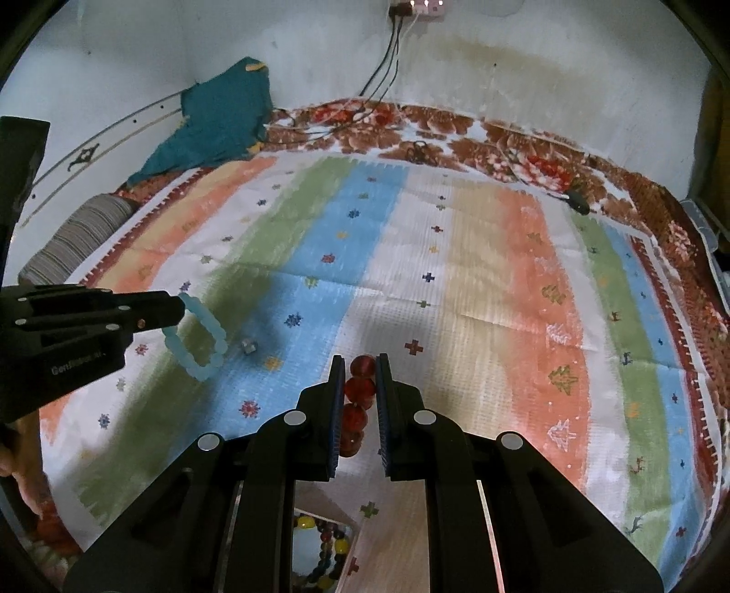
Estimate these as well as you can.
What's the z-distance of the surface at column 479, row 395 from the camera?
10.1 inches
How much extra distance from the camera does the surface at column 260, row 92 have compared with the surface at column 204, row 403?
20.8 inches
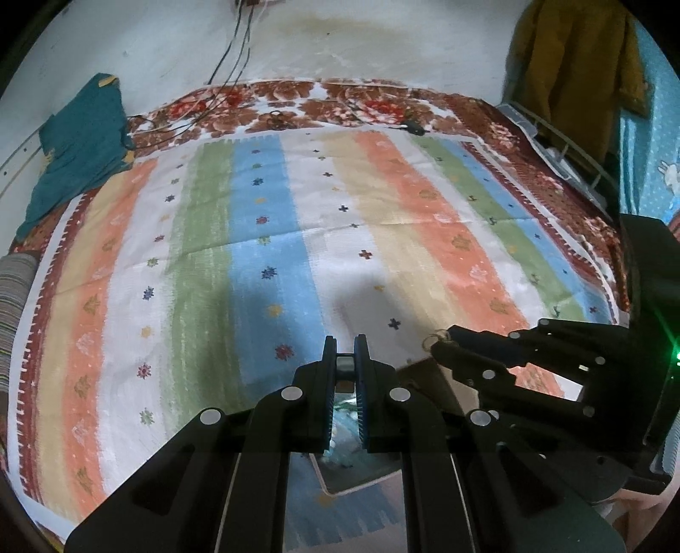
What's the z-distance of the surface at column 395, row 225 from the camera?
17.1 inches
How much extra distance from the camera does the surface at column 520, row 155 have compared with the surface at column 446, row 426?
29.0 inches
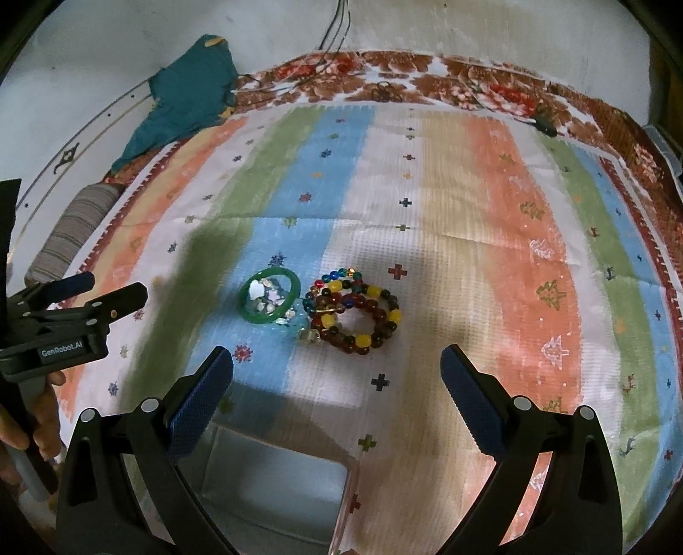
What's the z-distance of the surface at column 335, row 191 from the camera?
14.1 inches
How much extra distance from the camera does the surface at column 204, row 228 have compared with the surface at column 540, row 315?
5.4 inches
